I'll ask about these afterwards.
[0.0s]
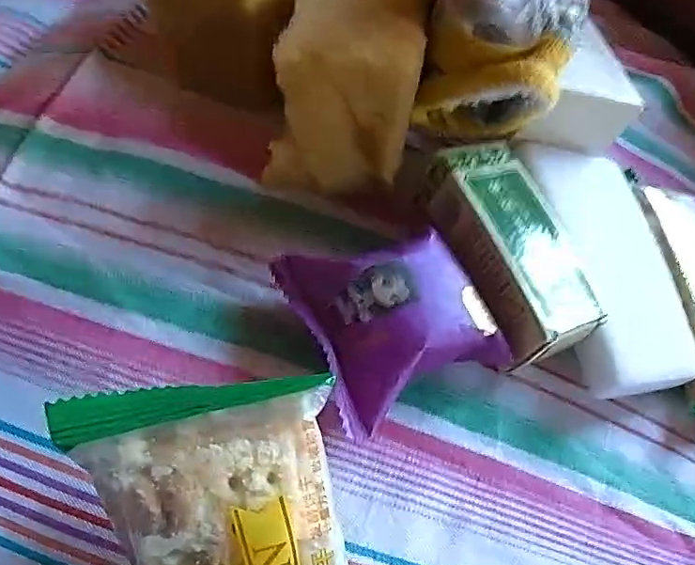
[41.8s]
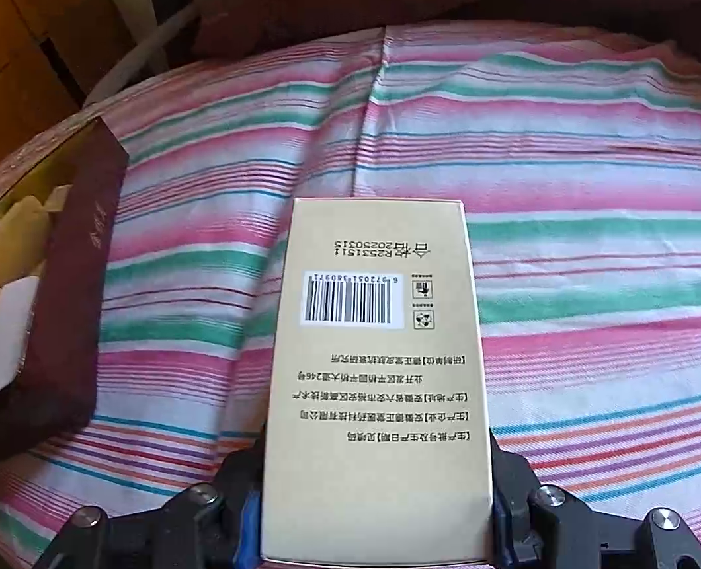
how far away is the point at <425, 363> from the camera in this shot Around 8.9 centimeters
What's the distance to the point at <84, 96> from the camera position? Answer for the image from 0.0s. Around 26.2 centimeters
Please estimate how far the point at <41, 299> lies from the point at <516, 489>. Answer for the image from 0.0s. Around 20.0 centimeters
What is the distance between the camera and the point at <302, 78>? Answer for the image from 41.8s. Around 32.1 centimeters
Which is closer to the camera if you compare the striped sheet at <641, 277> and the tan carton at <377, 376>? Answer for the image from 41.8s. The tan carton
